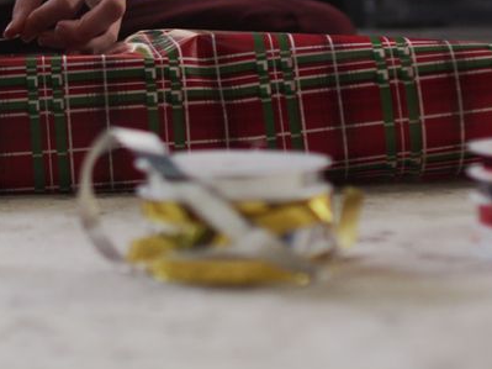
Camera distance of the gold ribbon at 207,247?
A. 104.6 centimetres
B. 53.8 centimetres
A.
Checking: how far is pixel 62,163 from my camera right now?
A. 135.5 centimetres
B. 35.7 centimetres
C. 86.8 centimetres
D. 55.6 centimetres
A.
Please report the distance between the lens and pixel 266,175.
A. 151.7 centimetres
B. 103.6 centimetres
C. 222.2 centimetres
B.
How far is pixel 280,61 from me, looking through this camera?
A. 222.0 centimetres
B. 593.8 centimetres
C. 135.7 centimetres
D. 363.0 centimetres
C.
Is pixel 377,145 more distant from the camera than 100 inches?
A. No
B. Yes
A.
